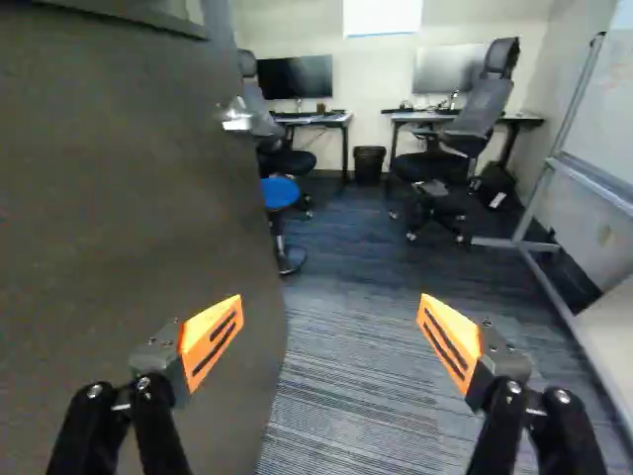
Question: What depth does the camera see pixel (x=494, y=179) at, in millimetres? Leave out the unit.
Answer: 2306

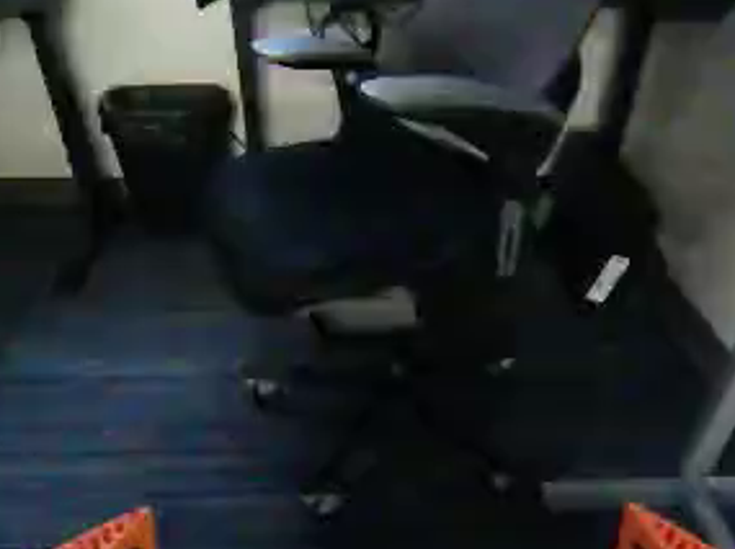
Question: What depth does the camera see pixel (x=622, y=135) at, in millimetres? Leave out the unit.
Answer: 2067

